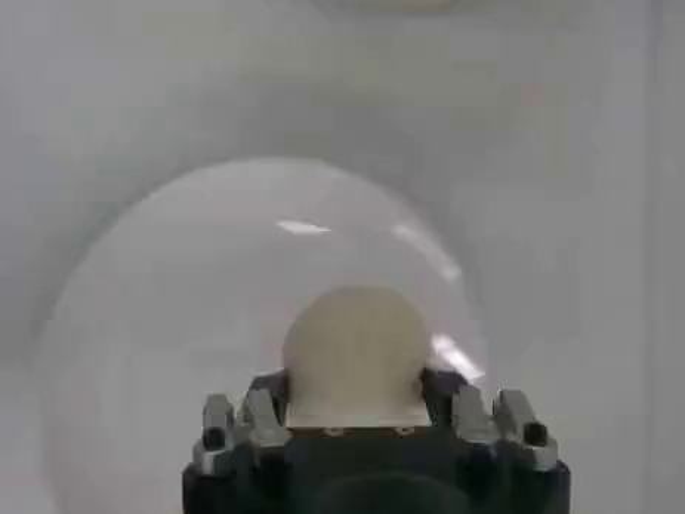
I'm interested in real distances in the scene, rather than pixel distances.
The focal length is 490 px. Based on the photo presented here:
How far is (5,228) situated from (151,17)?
17.9 cm

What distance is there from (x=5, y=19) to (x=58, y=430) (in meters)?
0.27

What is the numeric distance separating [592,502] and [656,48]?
0.40 meters

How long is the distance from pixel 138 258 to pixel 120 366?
74 mm

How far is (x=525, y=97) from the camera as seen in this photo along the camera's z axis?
1.438ft

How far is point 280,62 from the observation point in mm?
377

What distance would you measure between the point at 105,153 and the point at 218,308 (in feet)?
0.43

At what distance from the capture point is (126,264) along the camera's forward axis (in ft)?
1.07

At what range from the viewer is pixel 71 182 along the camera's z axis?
1.079 ft

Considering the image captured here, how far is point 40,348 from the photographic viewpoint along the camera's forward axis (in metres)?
0.31

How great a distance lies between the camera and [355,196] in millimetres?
389

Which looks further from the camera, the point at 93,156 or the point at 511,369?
the point at 511,369

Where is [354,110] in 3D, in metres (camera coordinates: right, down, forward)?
(0.009, -0.116, 0.394)

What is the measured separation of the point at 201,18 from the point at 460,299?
0.30 m

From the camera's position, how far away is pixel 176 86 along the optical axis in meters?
0.35

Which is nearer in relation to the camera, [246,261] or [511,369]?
[246,261]

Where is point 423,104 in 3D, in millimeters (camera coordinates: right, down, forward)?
(68, -127, 412)

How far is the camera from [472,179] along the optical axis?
0.42 meters

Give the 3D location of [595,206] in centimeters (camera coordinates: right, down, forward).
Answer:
(22.5, -4.5, 43.9)

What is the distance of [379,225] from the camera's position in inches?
15.36

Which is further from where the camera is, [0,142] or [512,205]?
[512,205]
